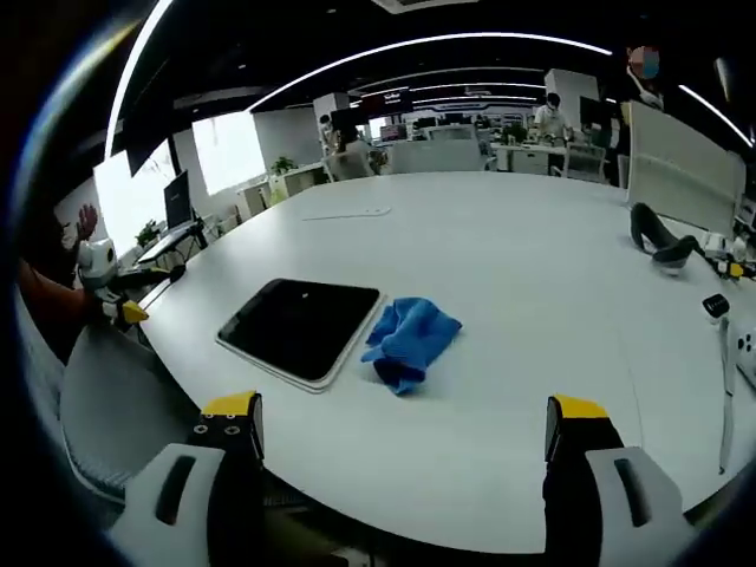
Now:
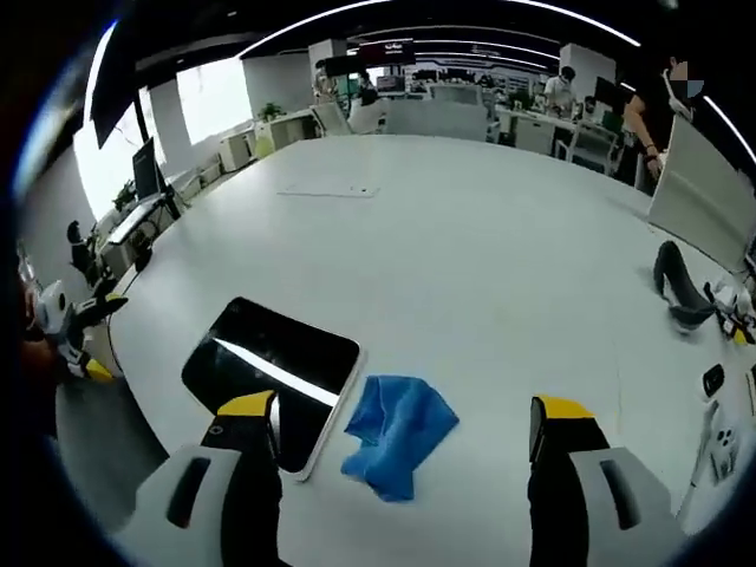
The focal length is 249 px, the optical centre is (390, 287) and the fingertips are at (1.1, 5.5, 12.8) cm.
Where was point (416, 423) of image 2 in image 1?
[426, 327]
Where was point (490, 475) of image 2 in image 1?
[498, 376]
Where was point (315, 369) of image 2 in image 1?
[340, 313]
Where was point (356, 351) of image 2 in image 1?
[376, 295]
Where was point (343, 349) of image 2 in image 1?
[364, 297]
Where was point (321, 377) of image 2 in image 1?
[344, 317]
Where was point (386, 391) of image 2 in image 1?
[400, 305]
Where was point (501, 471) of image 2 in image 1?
[509, 373]
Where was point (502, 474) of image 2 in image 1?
[510, 375]
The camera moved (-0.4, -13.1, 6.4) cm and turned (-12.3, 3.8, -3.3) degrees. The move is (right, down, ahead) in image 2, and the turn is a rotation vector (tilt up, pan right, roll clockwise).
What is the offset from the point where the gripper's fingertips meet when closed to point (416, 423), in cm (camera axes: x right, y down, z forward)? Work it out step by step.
Match in image 1: (426, 327)
Lens distortion: too large to triangulate
Depth ≈ 18.9 cm
Right of the camera ≈ 2.2 cm
Down from the camera ≈ 11.6 cm
Offset = (right, down, depth) − fingertips = (2.2, 11.6, 18.9) − (1.1, 5.5, 12.8) = (1.1, 6.1, 6.1) cm
Would the fingertips close on that exact spot? no
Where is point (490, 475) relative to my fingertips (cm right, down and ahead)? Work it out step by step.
Match in image 1: (498, 376)
Lens distortion: too large to triangulate
Depth ≈ 16.0 cm
Right of the camera ≈ 8.9 cm
Down from the camera ≈ 16.6 cm
Offset = (right, down, depth) − fingertips = (8.9, 16.6, 16.0) − (1.1, 5.5, 12.8) = (7.8, 11.1, 3.2) cm
Would the fingertips close on that exact spot? no
